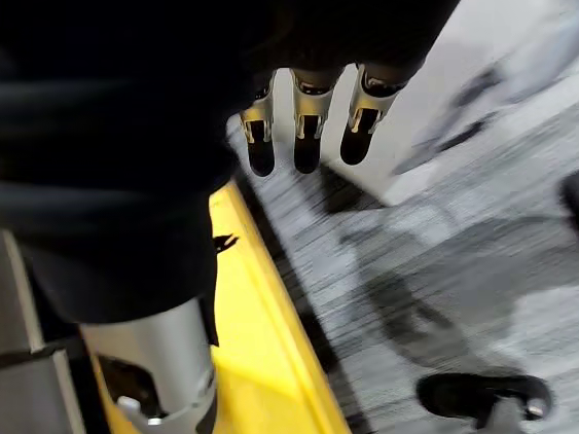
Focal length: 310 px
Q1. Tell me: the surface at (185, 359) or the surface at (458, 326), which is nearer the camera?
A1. The surface at (185, 359).

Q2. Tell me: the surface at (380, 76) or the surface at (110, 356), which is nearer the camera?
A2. The surface at (110, 356).

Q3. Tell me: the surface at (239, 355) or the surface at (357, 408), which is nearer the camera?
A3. The surface at (239, 355).

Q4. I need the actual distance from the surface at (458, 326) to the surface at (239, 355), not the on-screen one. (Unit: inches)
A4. Approx. 13.3 in.

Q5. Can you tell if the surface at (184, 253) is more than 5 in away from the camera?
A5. Nope.

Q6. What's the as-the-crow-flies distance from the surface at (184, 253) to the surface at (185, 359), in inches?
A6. Approx. 1.1 in.

